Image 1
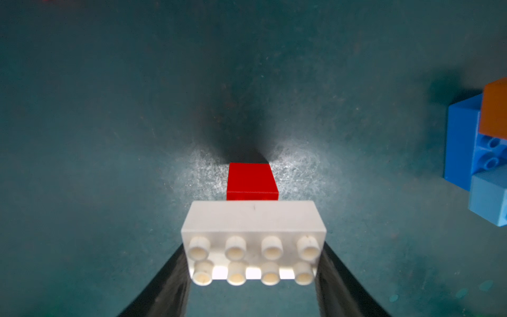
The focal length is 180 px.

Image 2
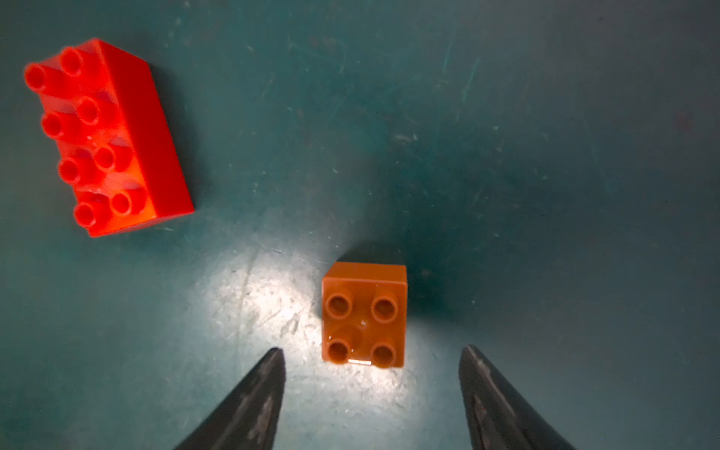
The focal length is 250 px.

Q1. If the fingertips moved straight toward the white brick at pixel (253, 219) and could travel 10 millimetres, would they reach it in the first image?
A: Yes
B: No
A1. B

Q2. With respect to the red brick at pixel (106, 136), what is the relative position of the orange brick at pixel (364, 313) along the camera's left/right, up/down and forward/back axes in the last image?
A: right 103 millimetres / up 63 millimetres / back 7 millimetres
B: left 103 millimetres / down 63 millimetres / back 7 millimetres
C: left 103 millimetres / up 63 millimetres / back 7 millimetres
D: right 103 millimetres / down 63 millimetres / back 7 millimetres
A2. D

